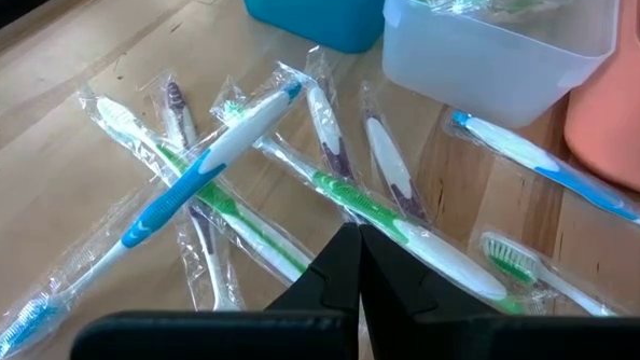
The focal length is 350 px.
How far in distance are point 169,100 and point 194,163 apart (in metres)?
0.077

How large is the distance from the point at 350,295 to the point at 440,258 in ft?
0.381

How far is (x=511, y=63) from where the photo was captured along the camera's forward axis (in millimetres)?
193

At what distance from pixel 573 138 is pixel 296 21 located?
203 millimetres

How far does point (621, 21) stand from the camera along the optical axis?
181mm

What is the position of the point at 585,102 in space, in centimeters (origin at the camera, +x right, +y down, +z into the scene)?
(15.5, -4.5, 20.0)

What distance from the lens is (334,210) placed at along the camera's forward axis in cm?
19.2

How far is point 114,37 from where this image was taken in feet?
0.865

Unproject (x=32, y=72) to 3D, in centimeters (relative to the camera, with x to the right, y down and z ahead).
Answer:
(-19.6, -7.3, 24.0)

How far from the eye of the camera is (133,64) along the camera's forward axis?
0.249m

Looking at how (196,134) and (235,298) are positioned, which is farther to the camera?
(196,134)

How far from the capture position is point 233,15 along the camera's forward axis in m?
0.284

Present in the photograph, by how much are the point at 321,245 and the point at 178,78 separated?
15.7 cm

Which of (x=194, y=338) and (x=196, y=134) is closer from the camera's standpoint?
(x=194, y=338)

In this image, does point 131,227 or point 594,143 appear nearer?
point 131,227

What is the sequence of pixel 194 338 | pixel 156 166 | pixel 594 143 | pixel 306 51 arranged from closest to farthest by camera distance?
1. pixel 194 338
2. pixel 156 166
3. pixel 594 143
4. pixel 306 51

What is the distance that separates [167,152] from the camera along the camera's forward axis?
180mm

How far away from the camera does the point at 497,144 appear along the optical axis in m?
0.218

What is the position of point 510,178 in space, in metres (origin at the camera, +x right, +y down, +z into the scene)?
(0.116, -0.001, 0.211)

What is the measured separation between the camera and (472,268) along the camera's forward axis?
0.539ft

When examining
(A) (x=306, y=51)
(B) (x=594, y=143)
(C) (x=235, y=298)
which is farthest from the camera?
(A) (x=306, y=51)

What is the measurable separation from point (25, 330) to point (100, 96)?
0.483 feet

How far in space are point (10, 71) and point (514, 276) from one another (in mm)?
337
